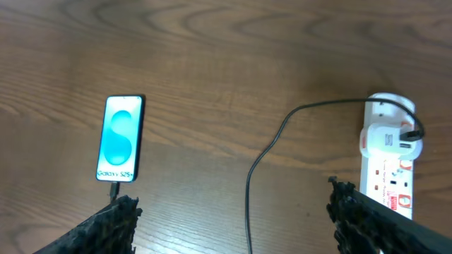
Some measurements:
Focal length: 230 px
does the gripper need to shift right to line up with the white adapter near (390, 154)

yes

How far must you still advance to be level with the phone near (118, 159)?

About 271 mm, forward only.

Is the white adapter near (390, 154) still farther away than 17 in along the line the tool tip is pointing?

no

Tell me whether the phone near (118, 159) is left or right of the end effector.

Left, no doubt.

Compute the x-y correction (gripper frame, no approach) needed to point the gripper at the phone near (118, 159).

To center the phone near (118, 159) on the tool axis, the gripper moves 189 mm to the left and 152 mm down.

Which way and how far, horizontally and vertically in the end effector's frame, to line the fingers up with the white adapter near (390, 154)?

It's 225 mm to the right and 92 mm down in the gripper's frame.

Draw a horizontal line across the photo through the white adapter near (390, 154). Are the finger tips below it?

Yes.

